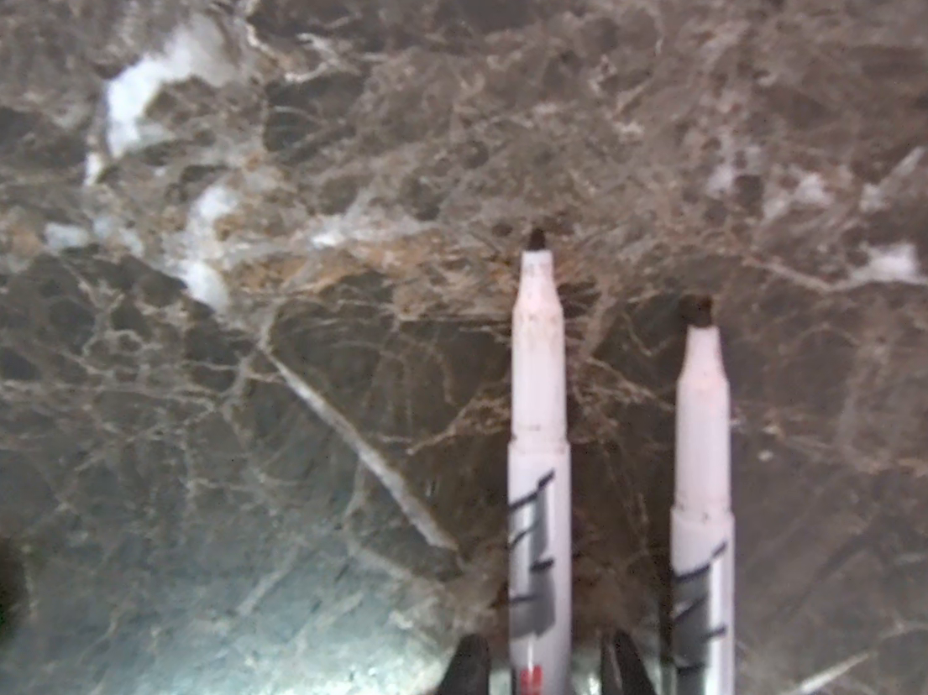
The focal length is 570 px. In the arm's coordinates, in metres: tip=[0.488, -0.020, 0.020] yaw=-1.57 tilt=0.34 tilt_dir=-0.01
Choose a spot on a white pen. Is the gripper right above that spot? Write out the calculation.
White pen: at (537, 453)
Going straight down, the gripper lands at: (534, 618)
Error right in the image ≈ 0.000 m
Error up in the image ≈ 0.027 m
Image right, in the arm's axes = (cos(yaw), sin(yaw)) = (cos(-1.57), sin(-1.57)) = (0.001, -1.000)
Image up, in the arm's axes = (-sin(yaw), cos(yaw)) = (1.000, 0.001)
Move = error right × image right + error up × image up = 0.000 × (0.001, -1.000) + 0.027 × (1.000, 0.001) = (0.027, 0.000) m
New position = tip + move = (0.488, -0.020) + (0.027, 0.000) = (0.515, -0.020) m
Length of the move = √(0.027² + 0.000²) = 0.027 m
Lined up (within 0.02 m)? 0.027 ≥ 0.02, so no
